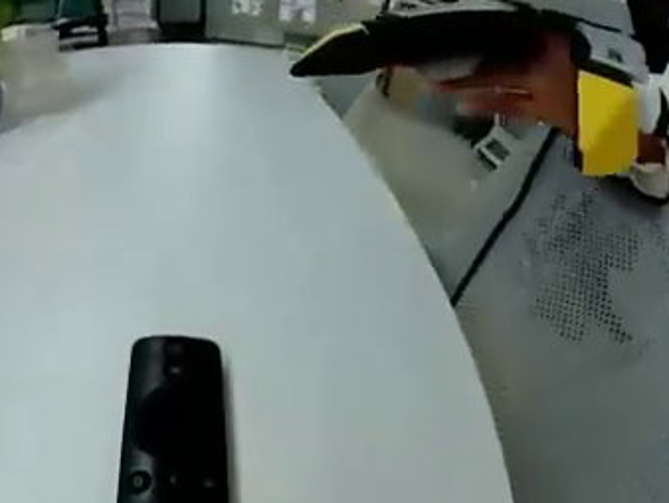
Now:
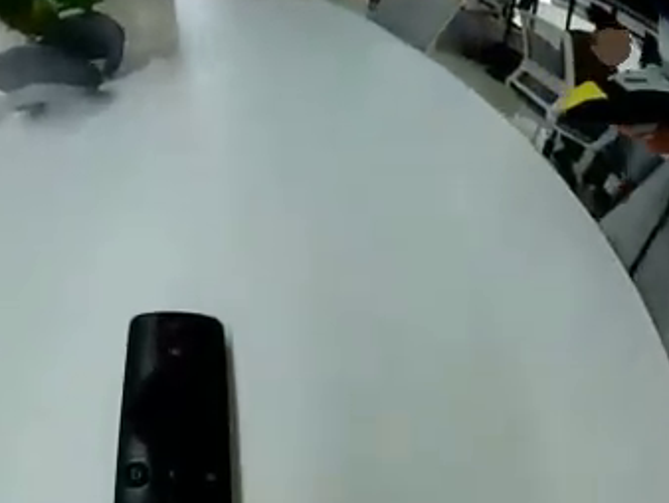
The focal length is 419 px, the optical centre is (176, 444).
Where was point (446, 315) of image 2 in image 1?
[50, 341]
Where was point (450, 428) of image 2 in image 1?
out of view
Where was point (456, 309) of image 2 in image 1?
[66, 335]
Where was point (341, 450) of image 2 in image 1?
out of view
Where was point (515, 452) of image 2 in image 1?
[51, 472]
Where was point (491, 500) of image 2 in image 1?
out of view
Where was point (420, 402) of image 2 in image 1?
out of view
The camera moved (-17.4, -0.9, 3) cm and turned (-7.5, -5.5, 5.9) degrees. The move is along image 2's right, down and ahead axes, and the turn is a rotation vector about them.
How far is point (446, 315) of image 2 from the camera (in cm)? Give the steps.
In image 1: (50, 341)
Lens distortion: too large to triangulate
Depth by eye ≈ 15.9 cm
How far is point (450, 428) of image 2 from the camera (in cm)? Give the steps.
In image 1: out of view, so can't triangulate
Depth by eye ≈ 14.0 cm
